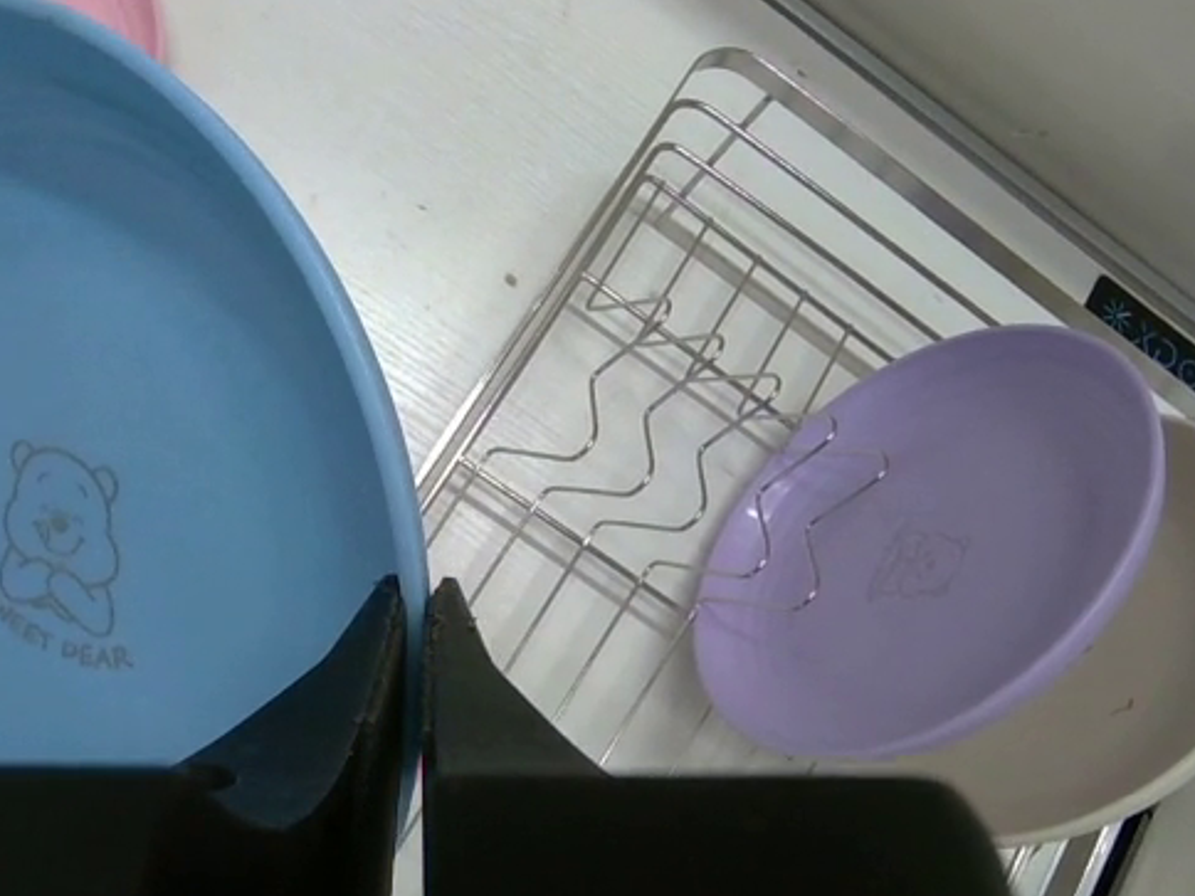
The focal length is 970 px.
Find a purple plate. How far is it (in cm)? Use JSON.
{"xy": [882, 615], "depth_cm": 37.4}
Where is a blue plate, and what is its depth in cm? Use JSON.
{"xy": [48, 480], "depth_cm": 19.8}
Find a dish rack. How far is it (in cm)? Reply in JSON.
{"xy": [761, 257], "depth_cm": 49.6}
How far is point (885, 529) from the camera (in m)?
0.399
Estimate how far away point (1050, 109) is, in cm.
50.9
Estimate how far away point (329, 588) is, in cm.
17.1
